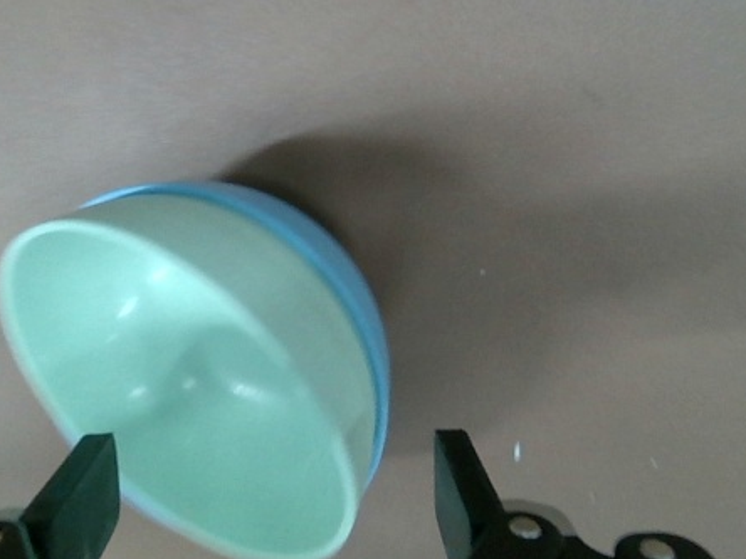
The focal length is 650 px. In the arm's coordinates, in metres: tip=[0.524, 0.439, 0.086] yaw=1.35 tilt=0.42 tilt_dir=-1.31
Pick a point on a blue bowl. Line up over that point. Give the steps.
Blue bowl: pixel (353, 297)
Going straight down, the gripper lands at: (374, 306)
Error right in the image: about 0.007 m, after correcting for the viewing angle (in raw pixels, the point is left of the landing spot)
Error up in the image: about 0.026 m
Image right, in the arm's axes = (cos(yaw), sin(yaw)) = (cos(1.35), sin(1.35)) = (0.219, 0.976)
Image up, in the arm's axes = (-sin(yaw), cos(yaw)) = (-0.976, 0.219)
Move = error right * image right + error up * image up = 0.007 * (0.219, 0.976) + 0.026 * (-0.976, 0.219) = (-0.024, 0.013) m
New position = tip + move = (0.524, 0.439) + (-0.024, 0.013) = (0.500, 0.452) m
Length of the move = sqrt((-0.024)^2 + 0.013^2) = 0.027 m
Lined up before the move (within 0.02 m)? 0.027 >= 0.02, so no
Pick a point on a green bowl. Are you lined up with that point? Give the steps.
Green bowl: pixel (189, 373)
Going straight down, the gripper lands at: (374, 306)
Error right in the image: about -0.063 m
Error up in the image: about -0.024 m
Image right, in the arm's axes = (cos(yaw), sin(yaw)) = (cos(1.35), sin(1.35)) = (0.219, 0.976)
Image up, in the arm's axes = (-sin(yaw), cos(yaw)) = (-0.976, 0.219)
Move = error right * image right + error up * image up = -0.063 * (0.219, 0.976) + (-0.024) * (-0.976, 0.219) = (0.010, -0.067) m
New position = tip + move = (0.524, 0.439) + (0.010, -0.067) = (0.534, 0.372) m
Length of the move = sqrt(0.010^2 + (-0.067)^2) = 0.068 m
Lined up (within 0.02 m)? 0.068 >= 0.02, so no
